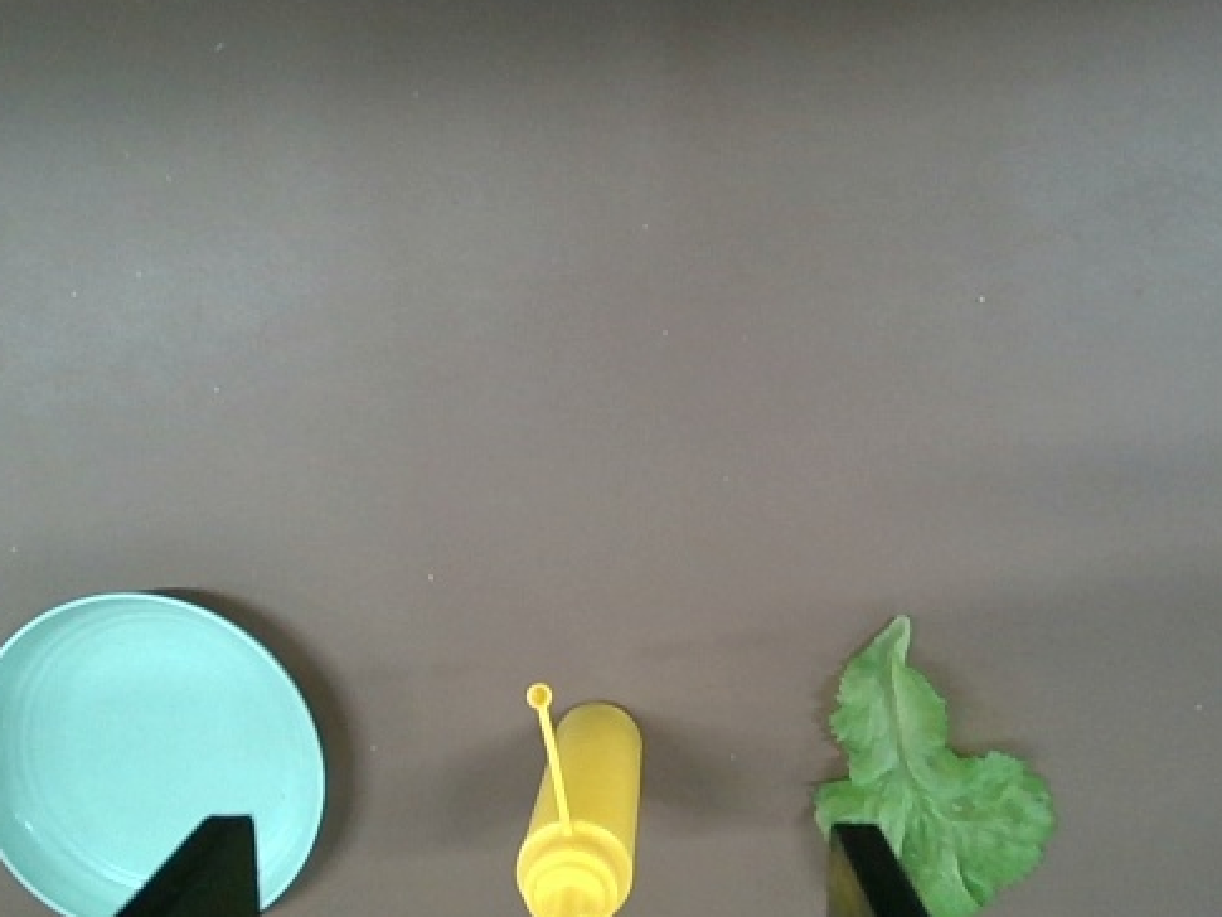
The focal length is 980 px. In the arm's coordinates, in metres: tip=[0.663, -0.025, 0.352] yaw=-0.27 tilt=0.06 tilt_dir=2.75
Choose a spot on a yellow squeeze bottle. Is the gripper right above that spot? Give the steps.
Yellow squeeze bottle: pixel (573, 870)
Spot straight below the gripper: (632, 531)
Error right in the picture ≈ -0.019 m
Error up in the picture ≈ -0.112 m
Picture right, in the arm's axes = (cos(yaw), sin(yaw)) = (cos(-0.27), sin(-0.27)) = (0.964, -0.267)
Picture up, in the arm's axes = (-sin(yaw), cos(yaw)) = (0.267, 0.964)
Move = error right × picture right + error up × picture up = -0.019 × (0.964, -0.267) + (-0.112) × (0.267, 0.964) = (-0.048, -0.103) m
New position = tip + move = (0.663, -0.025) + (-0.048, -0.103) = (0.615, -0.128) m
Distance to move = √((-0.048)² + (-0.103)²) = 0.114 m
Lined up (within 0.02 m)? 0.114 ≥ 0.02, so no
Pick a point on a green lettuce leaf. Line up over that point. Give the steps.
Green lettuce leaf: pixel (971, 820)
Spot straight below the gripper: (632, 531)
Error right in the picture ≈ 0.178 m
Error up in the picture ≈ -0.155 m
Picture right, in the arm's axes = (cos(yaw), sin(yaw)) = (cos(-0.27), sin(-0.27)) = (0.964, -0.267)
Picture up, in the arm's axes = (-sin(yaw), cos(yaw)) = (0.267, 0.964)
Move = error right × picture right + error up × picture up = 0.178 × (0.964, -0.267) + (-0.155) × (0.267, 0.964) = (0.130, -0.197) m
New position = tip + move = (0.663, -0.025) + (0.130, -0.197) = (0.793, -0.222) m
Distance to move = √(0.130² + (-0.197)²) = 0.236 m
Already lined up (within 0.02 m)? 0.236 ≥ 0.02, so no
